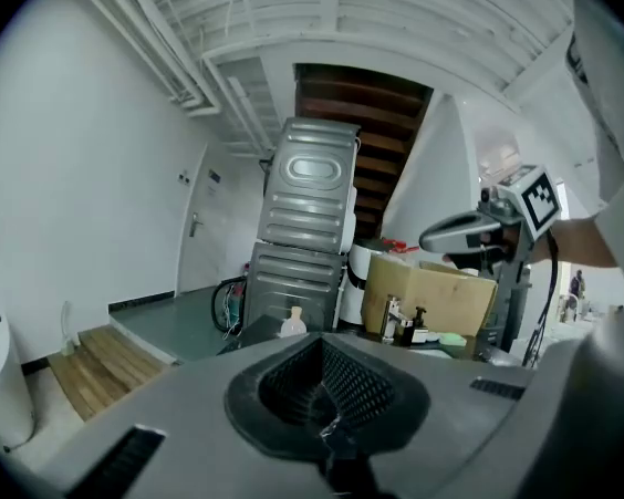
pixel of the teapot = no teapot in this image
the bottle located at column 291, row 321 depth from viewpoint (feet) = 1.6
